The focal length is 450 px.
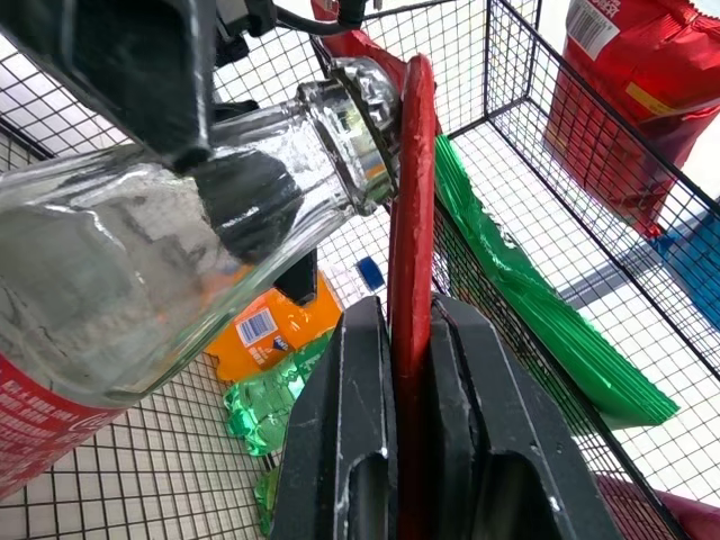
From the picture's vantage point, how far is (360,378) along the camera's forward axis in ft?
0.218

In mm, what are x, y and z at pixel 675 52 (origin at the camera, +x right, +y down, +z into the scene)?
(186, -126, 255)

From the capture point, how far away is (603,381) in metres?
0.178

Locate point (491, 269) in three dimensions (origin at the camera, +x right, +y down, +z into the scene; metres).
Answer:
(0.063, 0.000, 0.205)

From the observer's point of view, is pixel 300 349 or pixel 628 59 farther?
pixel 300 349

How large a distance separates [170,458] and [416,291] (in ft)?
0.917

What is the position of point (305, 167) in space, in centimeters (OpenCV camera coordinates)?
(-1.0, -2.0, 8.9)

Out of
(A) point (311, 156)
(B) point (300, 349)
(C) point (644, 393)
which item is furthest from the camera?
(B) point (300, 349)

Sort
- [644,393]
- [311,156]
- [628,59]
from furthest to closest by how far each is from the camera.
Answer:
1. [628,59]
2. [644,393]
3. [311,156]

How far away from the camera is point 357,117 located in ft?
0.305

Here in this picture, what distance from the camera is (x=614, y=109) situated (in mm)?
298

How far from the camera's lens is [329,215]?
9.6 cm

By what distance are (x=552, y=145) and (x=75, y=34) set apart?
41.4cm

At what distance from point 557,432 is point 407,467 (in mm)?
22

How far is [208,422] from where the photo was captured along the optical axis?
356 mm

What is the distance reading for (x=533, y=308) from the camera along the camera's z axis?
0.639ft

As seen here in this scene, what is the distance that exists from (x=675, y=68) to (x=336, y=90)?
264 mm

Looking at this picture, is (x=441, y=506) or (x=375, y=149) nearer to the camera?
(x=441, y=506)

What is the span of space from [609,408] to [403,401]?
5.91 inches

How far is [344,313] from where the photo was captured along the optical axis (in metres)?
0.084

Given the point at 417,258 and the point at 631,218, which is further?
the point at 631,218

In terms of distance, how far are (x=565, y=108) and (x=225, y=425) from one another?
1.250ft

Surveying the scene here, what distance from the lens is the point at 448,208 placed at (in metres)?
0.226
